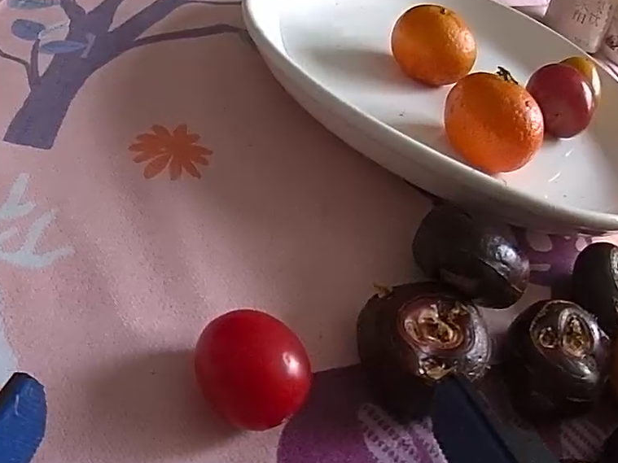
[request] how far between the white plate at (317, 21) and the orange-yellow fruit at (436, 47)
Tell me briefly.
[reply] I get 7.9cm.
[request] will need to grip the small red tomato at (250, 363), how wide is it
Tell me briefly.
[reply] 2.7cm
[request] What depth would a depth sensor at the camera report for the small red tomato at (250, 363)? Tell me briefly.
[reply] Maybe 11.5cm.
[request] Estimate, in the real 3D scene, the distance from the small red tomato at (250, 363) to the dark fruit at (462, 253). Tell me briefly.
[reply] Close to 7.2cm.
